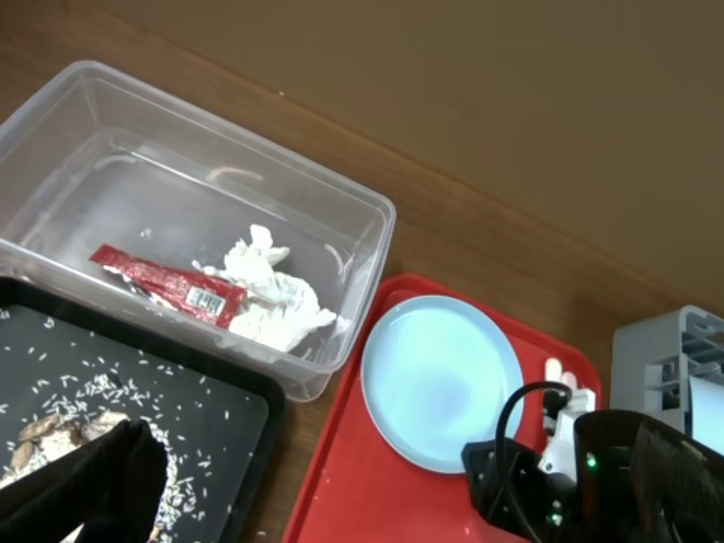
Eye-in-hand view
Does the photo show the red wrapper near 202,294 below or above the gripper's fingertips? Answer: Above.
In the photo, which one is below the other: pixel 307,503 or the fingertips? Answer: Pixel 307,503.
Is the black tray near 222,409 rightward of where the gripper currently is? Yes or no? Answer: No.
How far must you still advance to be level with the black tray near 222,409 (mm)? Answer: Approximately 271 mm.
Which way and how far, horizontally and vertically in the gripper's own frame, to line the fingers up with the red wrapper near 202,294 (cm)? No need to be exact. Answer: 18 cm to the left, 14 cm down.
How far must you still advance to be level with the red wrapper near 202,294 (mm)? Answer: Approximately 319 mm.
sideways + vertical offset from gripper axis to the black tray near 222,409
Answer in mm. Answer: 160 mm to the left, 234 mm down.
